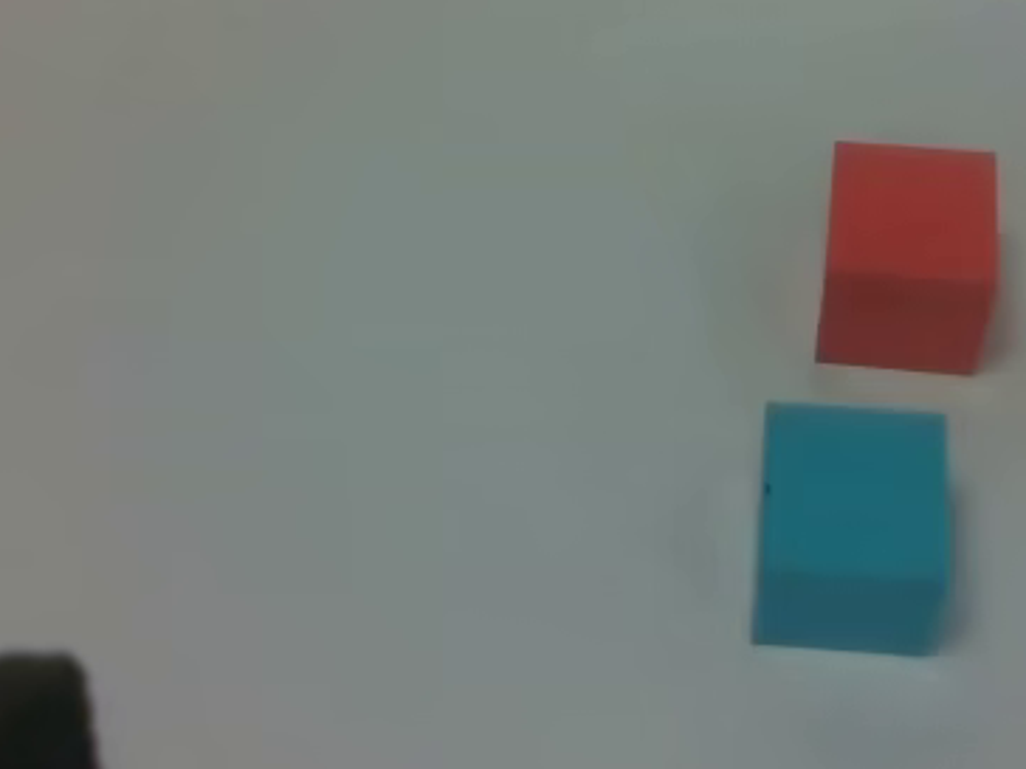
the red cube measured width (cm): 3.8
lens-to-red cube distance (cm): 38.5
